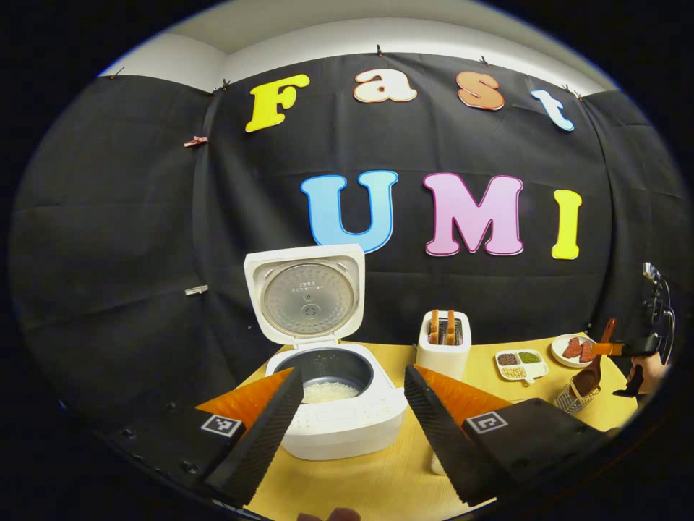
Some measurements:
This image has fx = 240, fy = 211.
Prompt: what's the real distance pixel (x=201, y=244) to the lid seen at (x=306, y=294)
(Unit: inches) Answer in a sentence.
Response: It's about 25.8 in.

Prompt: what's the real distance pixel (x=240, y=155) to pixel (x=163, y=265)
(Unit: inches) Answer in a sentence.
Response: It's about 22.4 in.

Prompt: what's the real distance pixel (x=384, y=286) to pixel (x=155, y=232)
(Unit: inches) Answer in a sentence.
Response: It's about 34.4 in.

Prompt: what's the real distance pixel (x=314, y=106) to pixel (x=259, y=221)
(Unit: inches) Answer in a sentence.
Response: It's about 21.3 in.

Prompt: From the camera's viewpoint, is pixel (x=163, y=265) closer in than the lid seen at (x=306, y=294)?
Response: no

